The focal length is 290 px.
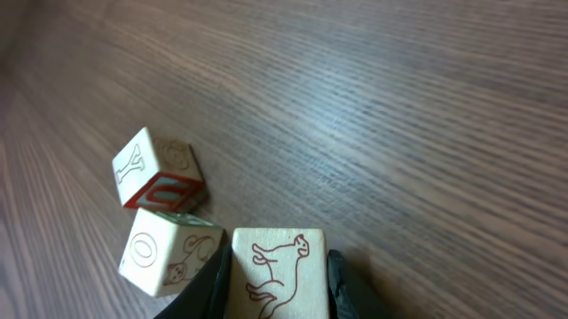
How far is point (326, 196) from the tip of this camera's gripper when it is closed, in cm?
3.6

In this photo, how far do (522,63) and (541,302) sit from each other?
75 millimetres

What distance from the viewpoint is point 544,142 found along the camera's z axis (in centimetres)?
8.8

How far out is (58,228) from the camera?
0.223 meters

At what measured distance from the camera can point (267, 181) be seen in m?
0.136

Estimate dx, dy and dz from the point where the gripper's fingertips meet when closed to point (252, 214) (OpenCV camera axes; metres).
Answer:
(-0.013, -0.009, 0.040)

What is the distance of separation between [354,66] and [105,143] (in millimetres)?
193

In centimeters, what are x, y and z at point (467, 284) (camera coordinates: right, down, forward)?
(5.8, 3.9, 8.9)

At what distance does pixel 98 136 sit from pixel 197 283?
0.207 meters

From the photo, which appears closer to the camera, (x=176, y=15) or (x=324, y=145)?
(x=324, y=145)

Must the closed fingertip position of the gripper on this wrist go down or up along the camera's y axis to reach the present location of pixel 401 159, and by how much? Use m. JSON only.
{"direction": "up", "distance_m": 0.035}

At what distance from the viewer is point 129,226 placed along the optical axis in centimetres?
17.9

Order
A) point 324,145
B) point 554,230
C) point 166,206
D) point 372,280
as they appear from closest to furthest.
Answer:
1. point 554,230
2. point 372,280
3. point 324,145
4. point 166,206

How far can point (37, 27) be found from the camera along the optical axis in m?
0.382

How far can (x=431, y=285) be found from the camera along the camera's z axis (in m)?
0.093

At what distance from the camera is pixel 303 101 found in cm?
13.6

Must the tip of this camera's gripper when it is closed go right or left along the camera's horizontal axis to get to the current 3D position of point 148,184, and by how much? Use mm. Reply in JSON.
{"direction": "left", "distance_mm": 62}

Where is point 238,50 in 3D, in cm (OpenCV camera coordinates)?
(-2.5, -6.4, 16.9)

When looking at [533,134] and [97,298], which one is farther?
[97,298]

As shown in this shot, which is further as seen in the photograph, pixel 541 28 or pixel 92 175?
pixel 92 175

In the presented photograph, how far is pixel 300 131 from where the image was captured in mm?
133

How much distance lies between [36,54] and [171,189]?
35.8cm

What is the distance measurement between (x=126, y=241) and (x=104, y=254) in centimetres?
2.3

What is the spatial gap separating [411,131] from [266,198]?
2.66 inches

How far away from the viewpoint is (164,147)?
0.147 metres

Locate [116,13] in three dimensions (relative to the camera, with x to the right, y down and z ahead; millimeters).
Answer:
(-154, -137, 268)

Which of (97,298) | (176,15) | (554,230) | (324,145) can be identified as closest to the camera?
(554,230)
